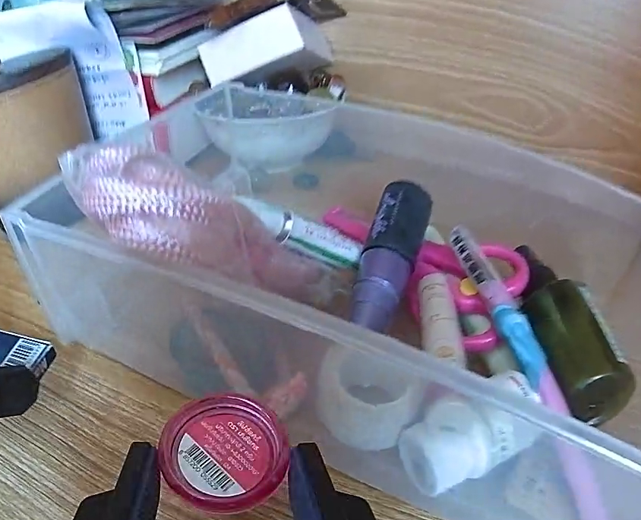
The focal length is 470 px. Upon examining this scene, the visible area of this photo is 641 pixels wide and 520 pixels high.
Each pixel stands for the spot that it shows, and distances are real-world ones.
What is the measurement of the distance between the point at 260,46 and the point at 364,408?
0.245m

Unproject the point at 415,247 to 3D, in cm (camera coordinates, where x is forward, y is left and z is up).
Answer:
(21.0, -4.3, 0.7)

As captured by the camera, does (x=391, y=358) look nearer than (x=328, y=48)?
Yes

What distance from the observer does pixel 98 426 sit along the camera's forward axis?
16.6 centimetres

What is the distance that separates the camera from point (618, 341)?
0.204 m

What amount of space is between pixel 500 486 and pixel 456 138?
164 mm

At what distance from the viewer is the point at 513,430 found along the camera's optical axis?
0.335 ft

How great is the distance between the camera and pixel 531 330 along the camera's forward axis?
0.170 meters

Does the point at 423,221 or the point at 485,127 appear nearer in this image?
the point at 423,221

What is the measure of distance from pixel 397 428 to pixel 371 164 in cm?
16.6

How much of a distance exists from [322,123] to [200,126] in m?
0.068

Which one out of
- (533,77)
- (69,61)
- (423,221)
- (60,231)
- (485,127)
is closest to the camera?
(60,231)

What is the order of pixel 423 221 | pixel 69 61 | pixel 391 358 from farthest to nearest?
1. pixel 69 61
2. pixel 423 221
3. pixel 391 358

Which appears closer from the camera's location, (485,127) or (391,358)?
(391,358)

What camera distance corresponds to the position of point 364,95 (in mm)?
356

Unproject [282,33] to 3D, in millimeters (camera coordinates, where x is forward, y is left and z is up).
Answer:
(278, 17, 147)

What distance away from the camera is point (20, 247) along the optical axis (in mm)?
160

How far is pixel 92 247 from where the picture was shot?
13.8 centimetres

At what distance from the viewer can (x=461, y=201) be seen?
24.4cm

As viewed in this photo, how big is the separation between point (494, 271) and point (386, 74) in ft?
0.678

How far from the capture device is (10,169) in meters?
0.241

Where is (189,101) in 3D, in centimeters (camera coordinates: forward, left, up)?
(24.2, 6.8, 9.0)

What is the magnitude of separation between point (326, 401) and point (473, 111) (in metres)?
0.278
